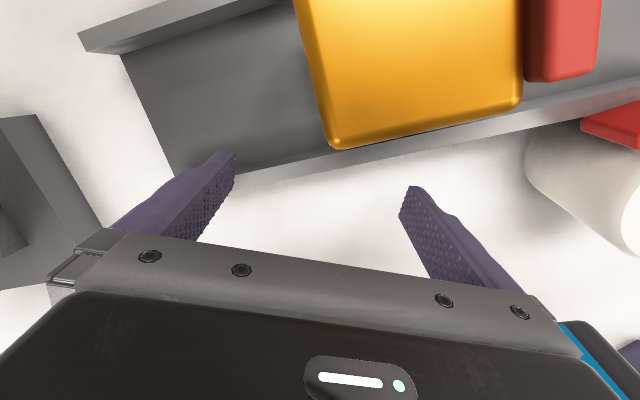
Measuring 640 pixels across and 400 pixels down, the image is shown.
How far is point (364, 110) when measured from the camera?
129 mm

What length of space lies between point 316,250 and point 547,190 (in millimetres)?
179

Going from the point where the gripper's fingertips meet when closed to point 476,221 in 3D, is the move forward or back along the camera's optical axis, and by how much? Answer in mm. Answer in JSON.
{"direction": "forward", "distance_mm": 50}

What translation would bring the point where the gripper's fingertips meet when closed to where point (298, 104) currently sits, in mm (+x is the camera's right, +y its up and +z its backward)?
(-15, 55, -6)

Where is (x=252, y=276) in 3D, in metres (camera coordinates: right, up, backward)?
(-0.016, -0.018, -0.066)

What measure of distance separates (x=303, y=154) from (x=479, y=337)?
0.153 metres

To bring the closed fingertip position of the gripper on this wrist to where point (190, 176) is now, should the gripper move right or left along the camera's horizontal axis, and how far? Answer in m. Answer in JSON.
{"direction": "left", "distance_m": 0.060}

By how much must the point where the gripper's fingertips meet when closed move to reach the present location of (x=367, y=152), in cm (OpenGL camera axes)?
(2.8, 2.0, 1.2)

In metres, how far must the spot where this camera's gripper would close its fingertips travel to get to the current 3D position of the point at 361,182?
0.057

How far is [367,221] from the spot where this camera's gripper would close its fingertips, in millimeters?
77

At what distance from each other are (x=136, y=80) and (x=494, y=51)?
213mm

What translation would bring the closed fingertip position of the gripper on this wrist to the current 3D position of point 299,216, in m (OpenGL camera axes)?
(-0.019, -0.023, -0.064)

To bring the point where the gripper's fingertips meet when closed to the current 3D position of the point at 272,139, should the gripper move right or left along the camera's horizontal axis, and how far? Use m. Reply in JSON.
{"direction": "left", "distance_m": 0.034}

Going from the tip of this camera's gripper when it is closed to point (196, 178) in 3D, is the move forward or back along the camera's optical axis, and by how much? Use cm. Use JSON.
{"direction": "back", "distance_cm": 5.6}

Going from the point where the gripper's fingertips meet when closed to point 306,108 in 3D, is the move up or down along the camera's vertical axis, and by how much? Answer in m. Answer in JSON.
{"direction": "up", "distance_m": 0.052}

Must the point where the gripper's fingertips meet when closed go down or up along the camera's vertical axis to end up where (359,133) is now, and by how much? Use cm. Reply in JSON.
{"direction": "up", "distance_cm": 2.2}

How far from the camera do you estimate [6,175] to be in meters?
0.227

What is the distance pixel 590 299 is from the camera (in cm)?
25.4

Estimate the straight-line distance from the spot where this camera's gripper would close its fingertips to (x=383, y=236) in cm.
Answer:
9.3

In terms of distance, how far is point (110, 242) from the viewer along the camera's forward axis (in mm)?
80
